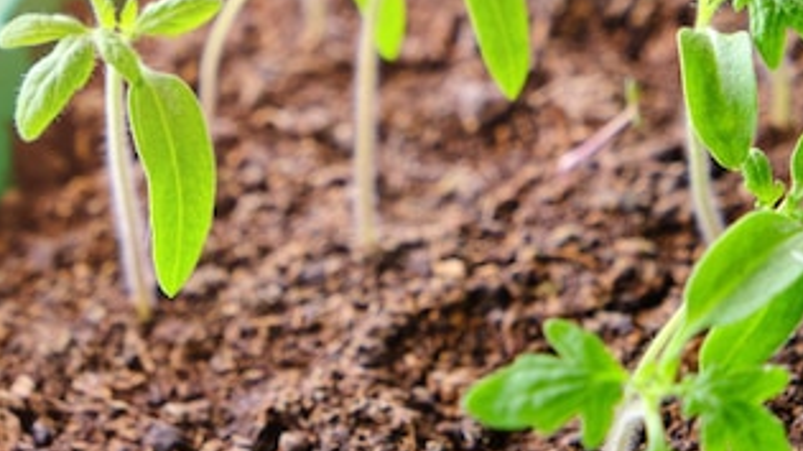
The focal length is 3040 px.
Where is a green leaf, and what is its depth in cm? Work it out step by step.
Pixel: (174, 174)
Opposite edges: (164, 75), (182, 286)
Span in pixels = sqrt((182 - 164)**2 + (286 - 75)**2) = 212 px
True span ~ 2.4 cm
Depth = focal length * true span / span in pixels = 3040 * 2.4 / 212 = 34.4 cm
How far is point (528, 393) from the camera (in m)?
0.310
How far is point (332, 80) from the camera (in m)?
0.442
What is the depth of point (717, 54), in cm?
32.9
